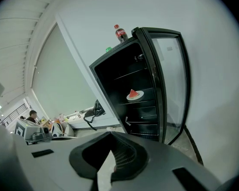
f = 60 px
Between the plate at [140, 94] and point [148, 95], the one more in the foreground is the plate at [140, 94].
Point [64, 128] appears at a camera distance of 126.3 centimeters.
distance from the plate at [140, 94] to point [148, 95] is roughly 19.5 centimeters
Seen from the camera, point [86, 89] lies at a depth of 105.3 centimeters.
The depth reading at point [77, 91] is 111.2 centimeters.
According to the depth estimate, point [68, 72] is 96.1 centimeters from the camera.
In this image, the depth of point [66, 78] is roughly 101.8 centimeters.
